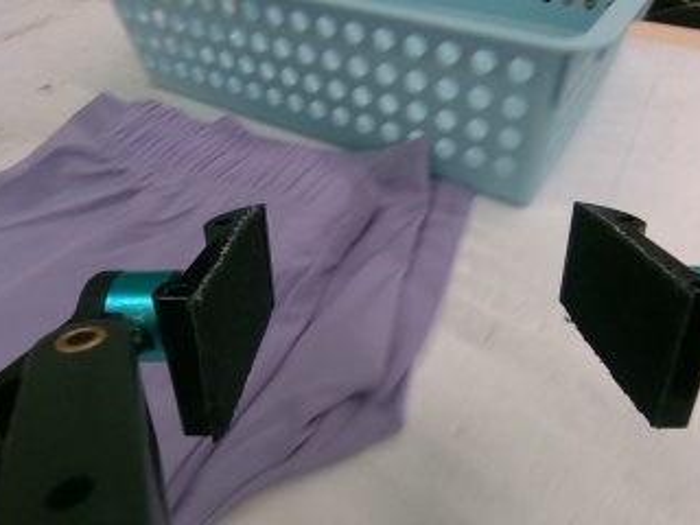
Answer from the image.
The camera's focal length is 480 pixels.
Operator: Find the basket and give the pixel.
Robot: column 410, row 88
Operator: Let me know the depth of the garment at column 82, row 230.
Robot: 24 cm
